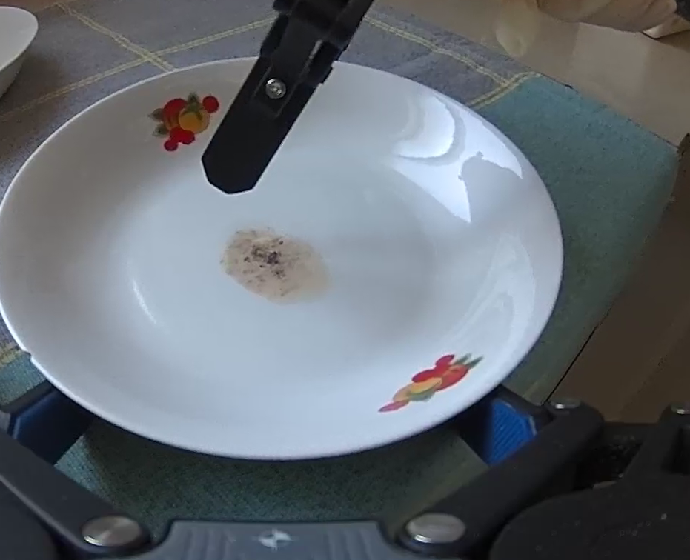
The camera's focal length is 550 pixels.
What depth does the camera see pixel (591, 115) at? (Unit: cm) Round it. 29 centimeters
What's the distance between pixel (462, 502) and pixel (443, 450)? (Unit: cm) Round it. 8 centimeters
What is the direct line distance between pixel (515, 515) and pixel (591, 115)? (Unit: cm) Round it. 28 centimeters
i need the depth for pixel (515, 515)
(Unit: cm) Round it. 7 centimeters
what depth is pixel (181, 2) at
(Unit: cm) Round it. 36 centimeters
